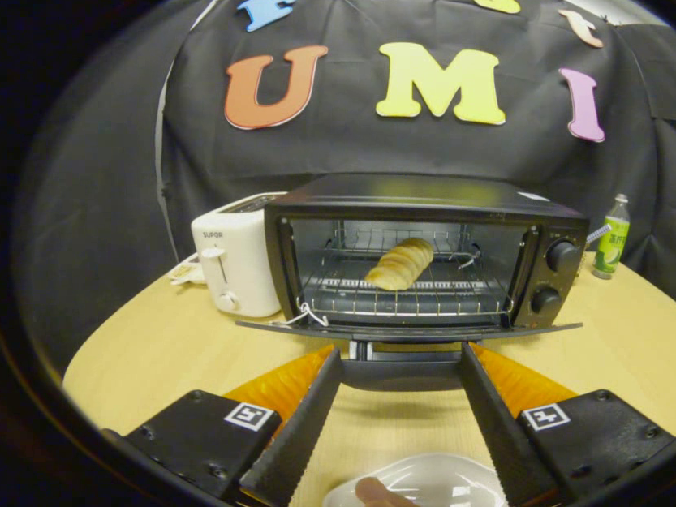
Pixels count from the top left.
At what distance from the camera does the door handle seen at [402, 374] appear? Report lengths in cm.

13.8 cm

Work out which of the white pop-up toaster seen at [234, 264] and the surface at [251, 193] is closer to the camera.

The white pop-up toaster seen at [234, 264]

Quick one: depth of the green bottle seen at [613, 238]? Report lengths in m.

0.286 m

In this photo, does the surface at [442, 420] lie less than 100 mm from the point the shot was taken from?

No

